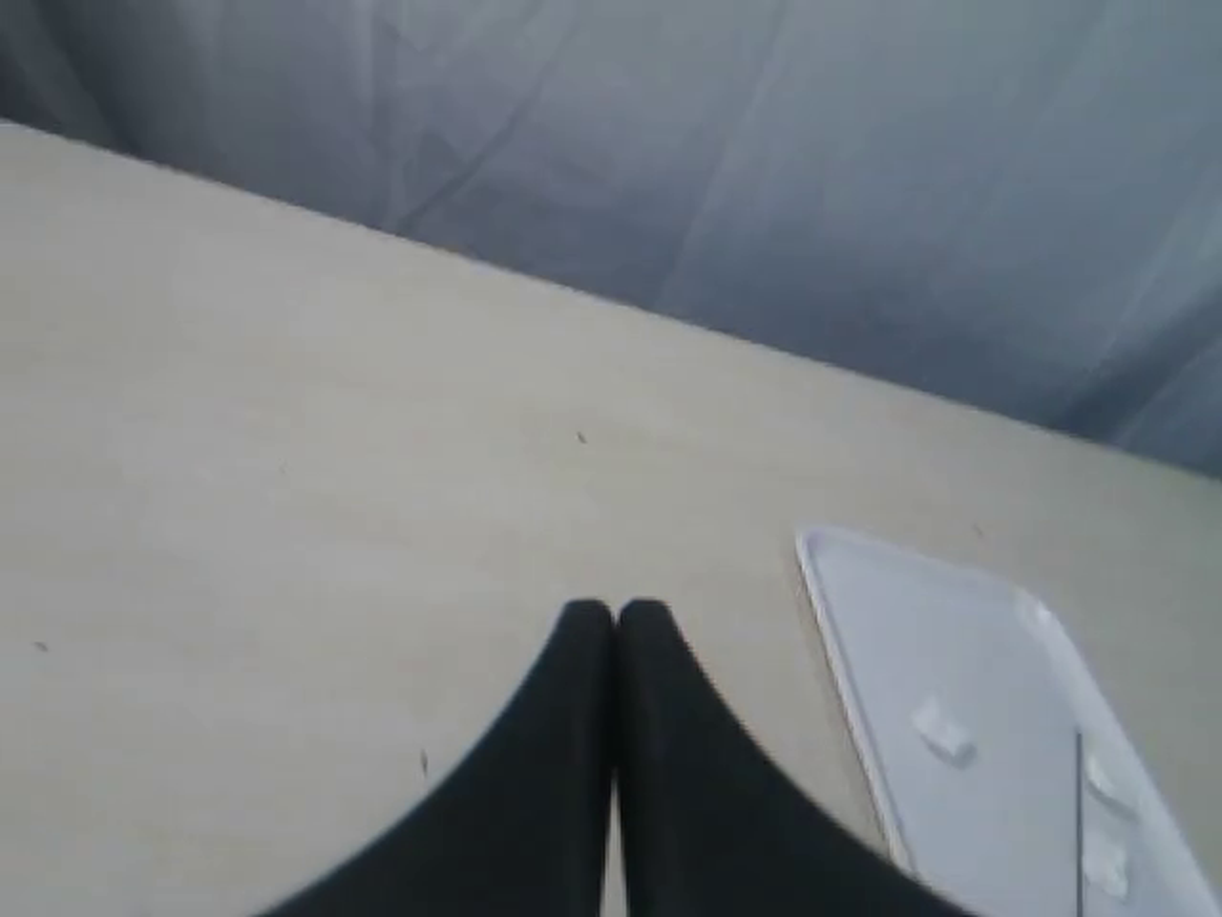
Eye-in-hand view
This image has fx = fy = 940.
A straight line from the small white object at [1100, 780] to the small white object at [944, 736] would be 4.1 in long.
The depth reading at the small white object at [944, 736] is 19.6 in.
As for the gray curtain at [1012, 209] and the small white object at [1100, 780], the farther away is the gray curtain.
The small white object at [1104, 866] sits 18.8 in from the camera.
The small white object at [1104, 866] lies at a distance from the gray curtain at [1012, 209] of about 22.8 in.
